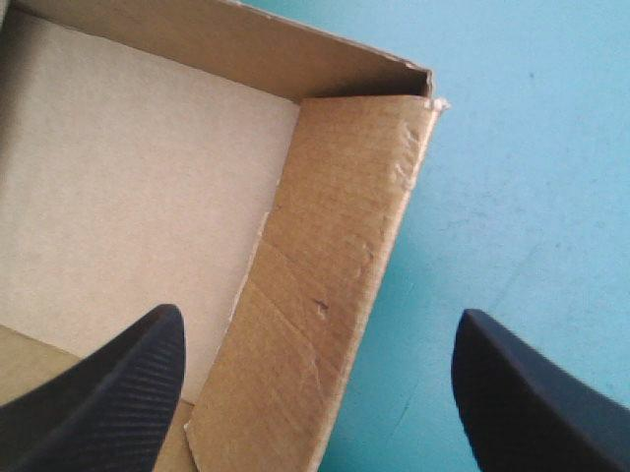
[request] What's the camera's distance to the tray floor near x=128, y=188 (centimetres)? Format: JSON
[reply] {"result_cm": 27.3}
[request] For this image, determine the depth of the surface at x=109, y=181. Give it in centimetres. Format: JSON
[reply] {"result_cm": 27.4}
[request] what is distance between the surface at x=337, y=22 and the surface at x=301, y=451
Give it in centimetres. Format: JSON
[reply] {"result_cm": 20.6}
